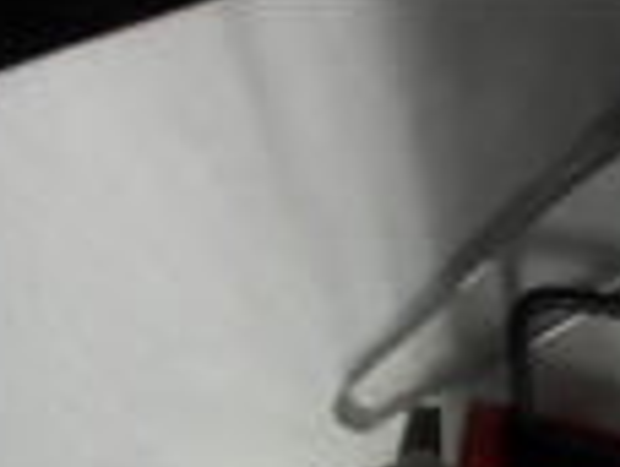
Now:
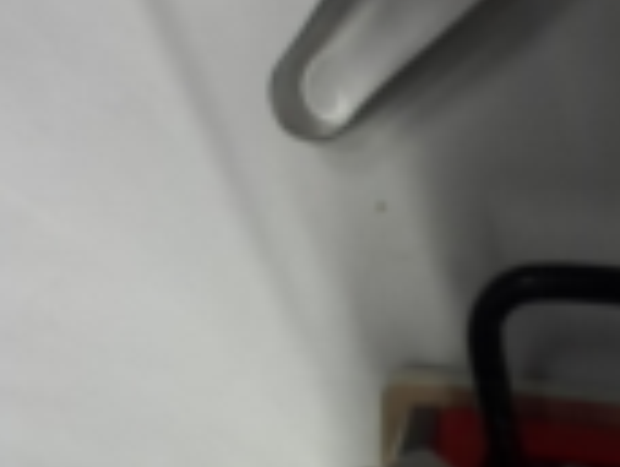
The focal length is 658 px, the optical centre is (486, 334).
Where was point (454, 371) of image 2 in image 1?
out of view
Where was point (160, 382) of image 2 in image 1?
out of view
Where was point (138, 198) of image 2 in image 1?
[248, 466]
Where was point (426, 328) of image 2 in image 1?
out of view
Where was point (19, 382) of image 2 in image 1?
out of view
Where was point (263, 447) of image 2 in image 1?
out of view
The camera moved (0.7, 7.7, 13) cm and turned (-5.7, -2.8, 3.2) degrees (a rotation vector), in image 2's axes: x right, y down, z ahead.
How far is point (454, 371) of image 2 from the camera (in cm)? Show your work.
Match in image 1: out of view, so can't triangulate
Depth by eye ≈ 19.8 cm
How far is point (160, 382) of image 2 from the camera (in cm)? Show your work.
Match in image 1: out of view, so can't triangulate
Depth by eye ≈ 21.1 cm
